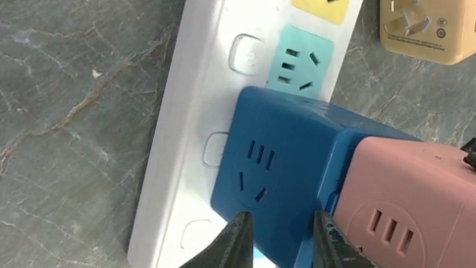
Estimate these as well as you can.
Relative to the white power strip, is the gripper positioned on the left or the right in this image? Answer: right
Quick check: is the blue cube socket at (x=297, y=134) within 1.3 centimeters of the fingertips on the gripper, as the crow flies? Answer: nope
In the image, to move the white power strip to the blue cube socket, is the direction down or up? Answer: down
